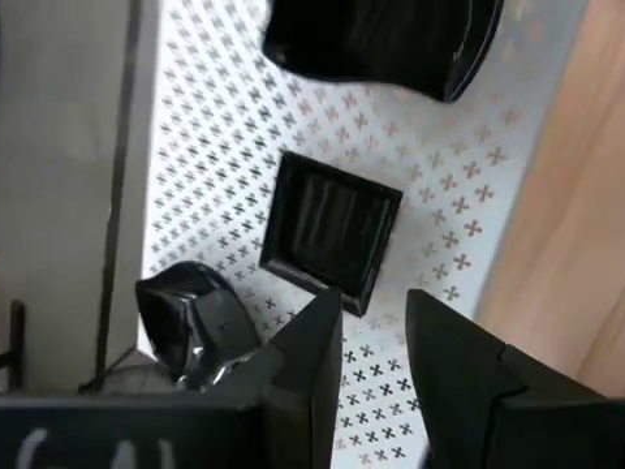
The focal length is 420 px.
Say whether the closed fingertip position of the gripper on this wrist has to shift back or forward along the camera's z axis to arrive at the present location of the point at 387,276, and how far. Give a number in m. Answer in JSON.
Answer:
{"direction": "forward", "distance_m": 0.095}

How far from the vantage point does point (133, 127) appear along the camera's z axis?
176.3 centimetres

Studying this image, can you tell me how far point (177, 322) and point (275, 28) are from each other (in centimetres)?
17.2

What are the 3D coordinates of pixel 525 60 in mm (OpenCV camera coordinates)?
(82, -67, 156)

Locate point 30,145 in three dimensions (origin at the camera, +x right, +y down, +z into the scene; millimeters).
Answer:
(-1388, -441, 2168)

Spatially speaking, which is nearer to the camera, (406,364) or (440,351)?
(440,351)

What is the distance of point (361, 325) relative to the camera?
217 millimetres

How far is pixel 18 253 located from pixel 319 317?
284.1cm

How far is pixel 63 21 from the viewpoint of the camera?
1.863 m

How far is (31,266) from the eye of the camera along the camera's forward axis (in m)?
2.375

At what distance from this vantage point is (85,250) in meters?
2.102

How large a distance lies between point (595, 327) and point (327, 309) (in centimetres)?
27.5

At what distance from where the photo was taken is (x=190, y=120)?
9.99 inches

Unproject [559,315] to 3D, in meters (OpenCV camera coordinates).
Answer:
(0.178, 0.059, 0.290)

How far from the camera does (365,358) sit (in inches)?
8.64

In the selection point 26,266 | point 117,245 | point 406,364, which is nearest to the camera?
point 406,364

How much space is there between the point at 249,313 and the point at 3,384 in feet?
10.739

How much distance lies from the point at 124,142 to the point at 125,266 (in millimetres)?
553

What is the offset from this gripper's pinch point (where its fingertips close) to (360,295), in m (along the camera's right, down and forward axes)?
(0.005, 0.008, 0.087)

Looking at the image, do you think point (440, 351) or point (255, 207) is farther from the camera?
point (255, 207)

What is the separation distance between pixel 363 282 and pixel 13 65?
254.4 cm

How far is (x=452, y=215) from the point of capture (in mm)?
183

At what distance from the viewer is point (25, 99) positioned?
212.0cm

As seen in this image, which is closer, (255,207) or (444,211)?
(444,211)

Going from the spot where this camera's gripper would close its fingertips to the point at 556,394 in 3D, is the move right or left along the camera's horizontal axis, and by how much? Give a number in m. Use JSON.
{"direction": "right", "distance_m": 0.017}

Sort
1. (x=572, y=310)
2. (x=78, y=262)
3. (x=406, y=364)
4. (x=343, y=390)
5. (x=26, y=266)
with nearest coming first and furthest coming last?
(x=406, y=364), (x=343, y=390), (x=572, y=310), (x=78, y=262), (x=26, y=266)

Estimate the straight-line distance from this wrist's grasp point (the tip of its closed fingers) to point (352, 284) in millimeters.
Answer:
89
